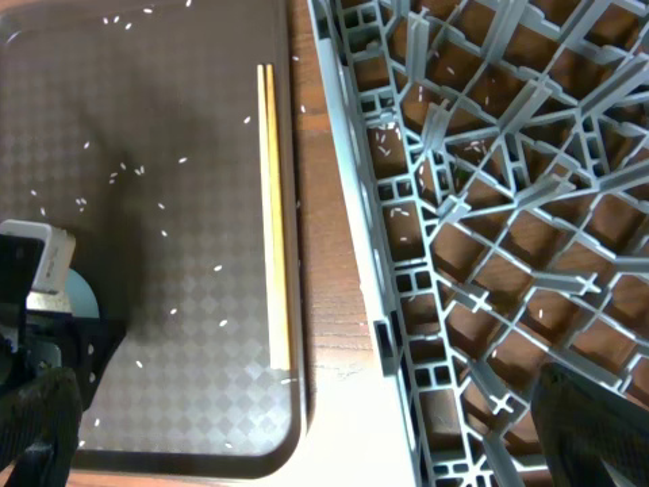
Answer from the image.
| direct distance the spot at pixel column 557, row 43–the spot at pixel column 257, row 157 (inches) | 9.1 |
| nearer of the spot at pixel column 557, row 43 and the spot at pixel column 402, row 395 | spot at pixel column 402, row 395 |
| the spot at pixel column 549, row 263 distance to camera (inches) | 11.9 |
